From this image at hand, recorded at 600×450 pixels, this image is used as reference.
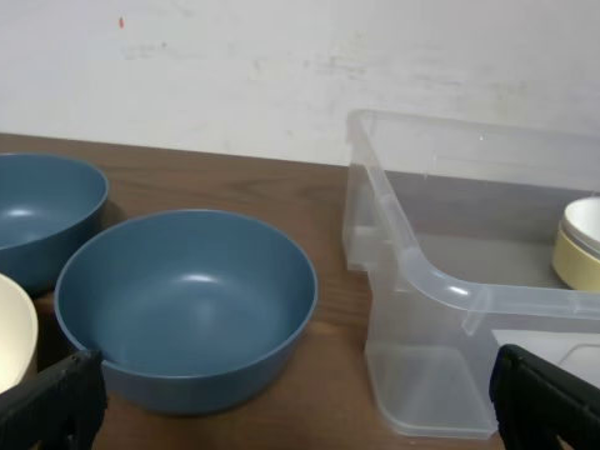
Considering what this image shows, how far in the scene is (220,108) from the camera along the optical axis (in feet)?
1.868

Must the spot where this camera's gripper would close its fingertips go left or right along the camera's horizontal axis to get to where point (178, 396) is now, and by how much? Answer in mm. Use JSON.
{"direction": "left", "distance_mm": 62}

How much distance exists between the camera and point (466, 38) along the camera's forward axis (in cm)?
52.8

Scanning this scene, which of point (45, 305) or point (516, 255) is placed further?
point (516, 255)

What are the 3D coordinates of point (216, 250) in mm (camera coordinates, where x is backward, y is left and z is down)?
(-352, 72, 22)

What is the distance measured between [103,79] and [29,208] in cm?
23.2

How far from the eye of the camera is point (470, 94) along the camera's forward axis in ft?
1.855

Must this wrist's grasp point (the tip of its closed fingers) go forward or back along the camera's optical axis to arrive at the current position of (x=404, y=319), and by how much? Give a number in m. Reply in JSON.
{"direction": "forward", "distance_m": 0.126}

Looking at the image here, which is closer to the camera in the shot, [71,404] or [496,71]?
[71,404]

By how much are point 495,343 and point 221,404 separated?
0.152m

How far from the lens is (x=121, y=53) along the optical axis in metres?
0.528

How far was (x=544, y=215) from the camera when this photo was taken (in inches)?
18.11

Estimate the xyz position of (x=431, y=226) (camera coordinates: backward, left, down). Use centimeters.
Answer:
(-46.4, -15.0, 0.2)

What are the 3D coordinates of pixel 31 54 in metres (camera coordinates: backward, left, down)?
(-0.527, 0.357, -0.227)

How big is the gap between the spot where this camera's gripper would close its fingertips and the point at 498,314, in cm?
12.7

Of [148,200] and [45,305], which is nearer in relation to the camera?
[45,305]

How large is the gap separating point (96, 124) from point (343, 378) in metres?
0.502

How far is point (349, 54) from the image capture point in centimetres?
53.5

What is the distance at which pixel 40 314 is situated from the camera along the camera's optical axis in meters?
0.305

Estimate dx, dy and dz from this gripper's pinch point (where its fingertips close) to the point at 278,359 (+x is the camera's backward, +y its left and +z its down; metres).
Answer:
(-0.139, 0.010, 0.044)

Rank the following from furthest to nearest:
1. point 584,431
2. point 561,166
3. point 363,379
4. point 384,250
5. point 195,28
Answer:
point 195,28
point 561,166
point 363,379
point 384,250
point 584,431

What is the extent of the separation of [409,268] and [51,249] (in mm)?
256

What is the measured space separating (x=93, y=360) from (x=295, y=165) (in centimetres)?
53.0

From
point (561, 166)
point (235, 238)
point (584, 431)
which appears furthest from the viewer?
point (561, 166)

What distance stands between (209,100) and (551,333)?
498 millimetres

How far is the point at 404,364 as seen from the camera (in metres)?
0.234

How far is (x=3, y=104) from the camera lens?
559 mm
